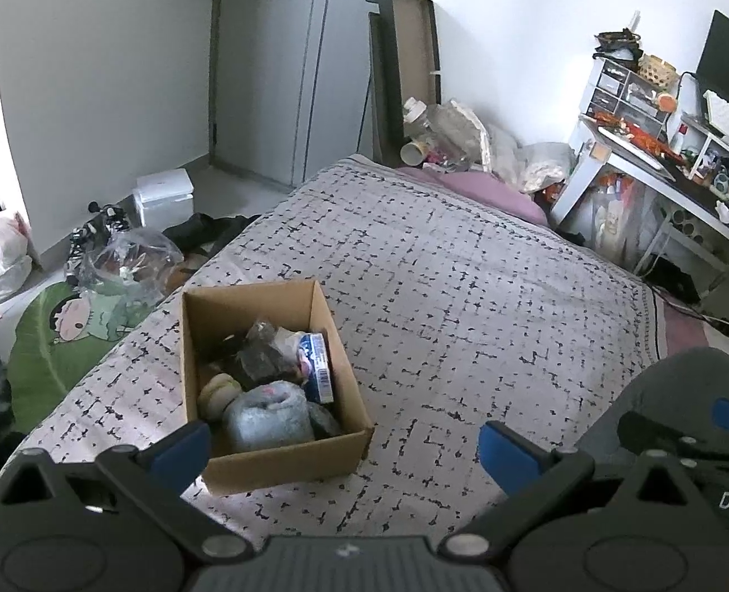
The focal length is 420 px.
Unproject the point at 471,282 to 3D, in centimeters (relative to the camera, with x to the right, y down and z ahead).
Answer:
(17.0, -2.3, 64.8)

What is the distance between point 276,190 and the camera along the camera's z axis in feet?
5.458

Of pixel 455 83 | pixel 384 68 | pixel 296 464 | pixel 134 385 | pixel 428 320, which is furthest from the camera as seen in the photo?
pixel 455 83

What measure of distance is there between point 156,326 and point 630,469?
20.07 inches

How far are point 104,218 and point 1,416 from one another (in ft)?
2.408

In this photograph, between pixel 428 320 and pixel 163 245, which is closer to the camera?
pixel 428 320

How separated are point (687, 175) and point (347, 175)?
2.882 feet

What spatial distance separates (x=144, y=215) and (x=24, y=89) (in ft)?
2.038

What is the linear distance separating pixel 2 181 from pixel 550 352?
154.3 cm

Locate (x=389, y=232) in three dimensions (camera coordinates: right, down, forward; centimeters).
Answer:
(4.4, -10.9, 70.9)

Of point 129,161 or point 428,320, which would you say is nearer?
point 428,320

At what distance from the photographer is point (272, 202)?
62.72 inches

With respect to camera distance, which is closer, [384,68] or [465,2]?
[384,68]

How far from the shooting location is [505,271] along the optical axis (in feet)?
2.241

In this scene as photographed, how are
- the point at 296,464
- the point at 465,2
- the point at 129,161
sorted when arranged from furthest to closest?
the point at 129,161 → the point at 465,2 → the point at 296,464

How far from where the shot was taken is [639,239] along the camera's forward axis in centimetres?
103.6

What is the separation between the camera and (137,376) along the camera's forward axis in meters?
0.414

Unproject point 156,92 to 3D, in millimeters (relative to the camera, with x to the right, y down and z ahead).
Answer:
(-755, -773, 1272)

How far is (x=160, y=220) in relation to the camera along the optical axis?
1285 millimetres

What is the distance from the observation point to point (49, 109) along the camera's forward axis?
2.901 feet

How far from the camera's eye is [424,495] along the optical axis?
37.5cm

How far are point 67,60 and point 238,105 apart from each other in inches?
30.40

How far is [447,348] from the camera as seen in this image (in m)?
0.533
